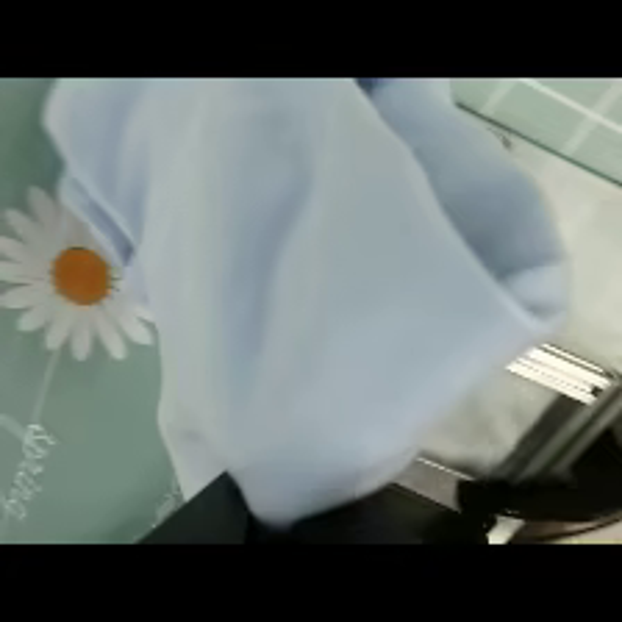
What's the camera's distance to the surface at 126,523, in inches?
20.9
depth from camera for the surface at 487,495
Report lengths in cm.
47.0
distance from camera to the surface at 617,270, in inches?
15.3
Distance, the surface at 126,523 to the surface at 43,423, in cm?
11.0
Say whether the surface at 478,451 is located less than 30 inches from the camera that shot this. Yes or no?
yes
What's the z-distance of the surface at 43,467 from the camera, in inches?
20.3
